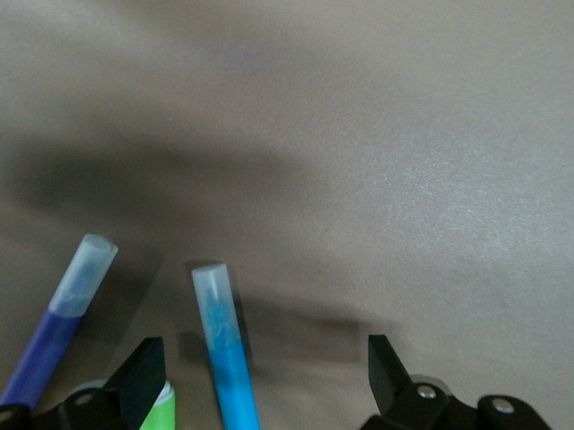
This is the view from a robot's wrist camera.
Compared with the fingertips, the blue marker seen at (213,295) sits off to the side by 0.02 meters to the left.
